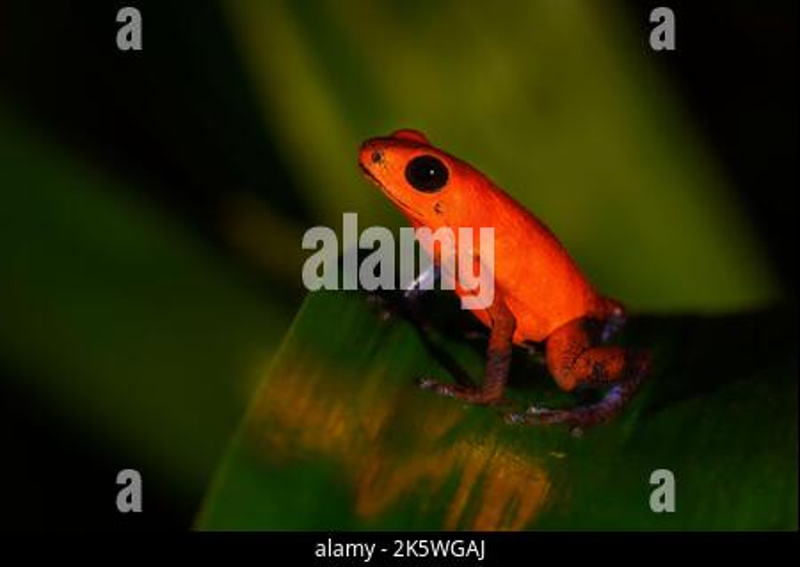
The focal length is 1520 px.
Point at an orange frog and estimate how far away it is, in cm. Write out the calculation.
Pixel: (520, 283)
Edges: (392, 134), (616, 411)
Span in the image = √((616 − 392)² + (411 − 134)²) = 356 px
Actual span ≈ 2.4 cm
Distance from the camera = focal length × actual span / span in the image = 1520 × 2.4 / 356 = 10.2 cm
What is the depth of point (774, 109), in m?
0.125
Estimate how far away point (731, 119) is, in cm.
12.3
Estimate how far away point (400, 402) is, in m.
0.083
